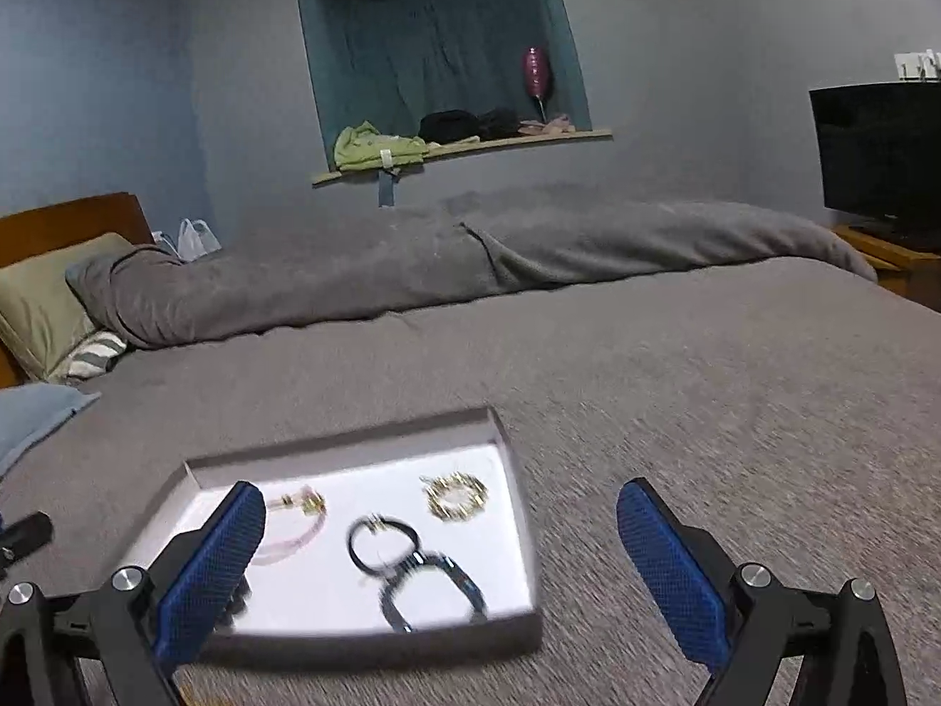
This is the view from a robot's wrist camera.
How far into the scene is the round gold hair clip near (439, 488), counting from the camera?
The range from the camera to the round gold hair clip near (439, 488) is 30.9cm.

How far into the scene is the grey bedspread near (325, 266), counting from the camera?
The range from the camera to the grey bedspread near (325, 266) is 85.5cm.

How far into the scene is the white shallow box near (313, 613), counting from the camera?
The range from the camera to the white shallow box near (313, 613) is 22.2cm.

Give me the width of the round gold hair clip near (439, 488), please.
Side to side, the width of the round gold hair clip near (439, 488) is about 4.2cm.

